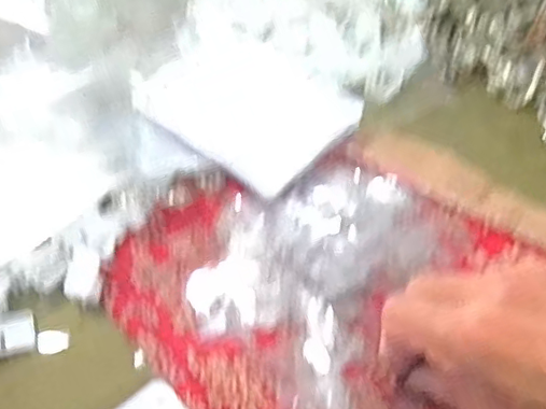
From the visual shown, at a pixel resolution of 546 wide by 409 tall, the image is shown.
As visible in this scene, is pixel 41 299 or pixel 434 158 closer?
pixel 41 299

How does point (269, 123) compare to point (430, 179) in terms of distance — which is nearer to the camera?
point (430, 179)

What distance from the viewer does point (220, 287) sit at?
34.5 centimetres

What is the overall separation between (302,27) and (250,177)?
0.499ft

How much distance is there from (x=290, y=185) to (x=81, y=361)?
0.505ft

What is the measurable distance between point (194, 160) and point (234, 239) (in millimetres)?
68

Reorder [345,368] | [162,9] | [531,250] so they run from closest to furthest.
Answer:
[345,368] → [531,250] → [162,9]

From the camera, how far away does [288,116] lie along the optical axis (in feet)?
1.376

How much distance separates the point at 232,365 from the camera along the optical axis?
31.3 centimetres

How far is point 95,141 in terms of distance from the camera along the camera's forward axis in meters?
0.415

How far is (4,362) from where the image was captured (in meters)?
0.339

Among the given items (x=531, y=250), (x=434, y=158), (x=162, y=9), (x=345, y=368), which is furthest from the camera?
(x=162, y=9)

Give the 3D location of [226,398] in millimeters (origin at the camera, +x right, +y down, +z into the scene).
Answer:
(-23, 95, 304)

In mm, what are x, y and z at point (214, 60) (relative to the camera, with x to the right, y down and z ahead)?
(-42, -104, 452)

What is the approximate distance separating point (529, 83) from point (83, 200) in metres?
0.309

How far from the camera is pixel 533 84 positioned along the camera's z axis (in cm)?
43.2

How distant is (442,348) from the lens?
9.82 inches

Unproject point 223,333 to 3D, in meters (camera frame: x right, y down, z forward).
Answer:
(-0.026, 0.067, 0.324)

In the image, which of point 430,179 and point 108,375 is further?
point 430,179

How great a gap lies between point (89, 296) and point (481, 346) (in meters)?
0.217

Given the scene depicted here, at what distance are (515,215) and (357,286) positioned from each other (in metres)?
0.103

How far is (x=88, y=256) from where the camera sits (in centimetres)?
36.2

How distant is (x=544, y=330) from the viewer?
232 millimetres
